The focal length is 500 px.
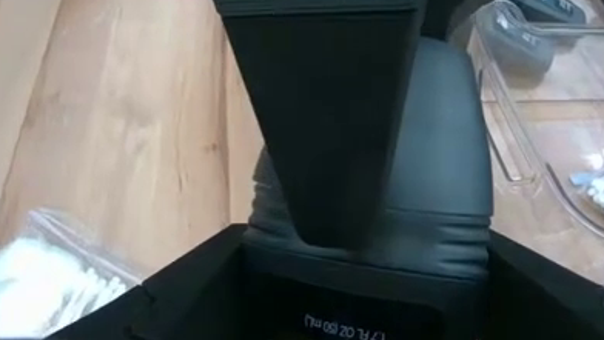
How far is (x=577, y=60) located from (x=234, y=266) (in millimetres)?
448

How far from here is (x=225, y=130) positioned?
355 mm

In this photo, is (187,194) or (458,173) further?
(187,194)

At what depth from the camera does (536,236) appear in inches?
12.80

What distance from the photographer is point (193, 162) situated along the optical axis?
1.102ft

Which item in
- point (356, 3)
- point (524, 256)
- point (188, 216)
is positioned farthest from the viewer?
point (188, 216)

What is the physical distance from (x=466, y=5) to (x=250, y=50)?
3.05 inches

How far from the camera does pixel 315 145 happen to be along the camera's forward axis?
0.073 metres

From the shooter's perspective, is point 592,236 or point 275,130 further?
point 592,236

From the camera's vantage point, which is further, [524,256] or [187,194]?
[187,194]

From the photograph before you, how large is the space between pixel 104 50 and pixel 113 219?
157 mm

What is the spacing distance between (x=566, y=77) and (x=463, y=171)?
404 mm

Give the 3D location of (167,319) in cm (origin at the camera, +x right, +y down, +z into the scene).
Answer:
(-1.7, 1.9, 6.5)

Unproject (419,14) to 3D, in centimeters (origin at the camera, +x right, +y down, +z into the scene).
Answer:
(1.6, -2.1, 6.5)

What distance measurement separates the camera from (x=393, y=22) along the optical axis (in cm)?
6.5

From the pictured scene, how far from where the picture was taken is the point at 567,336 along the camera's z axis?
0.067 metres

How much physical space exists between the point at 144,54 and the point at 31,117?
95 mm

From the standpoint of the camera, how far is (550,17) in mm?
429

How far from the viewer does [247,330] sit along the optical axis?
0.300 feet

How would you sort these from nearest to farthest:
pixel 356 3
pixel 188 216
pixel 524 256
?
pixel 356 3, pixel 524 256, pixel 188 216

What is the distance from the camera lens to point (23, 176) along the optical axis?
12.51 inches

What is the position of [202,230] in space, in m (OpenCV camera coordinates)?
(-0.060, 0.036, 0.307)

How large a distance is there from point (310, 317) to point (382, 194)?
0.079 feet
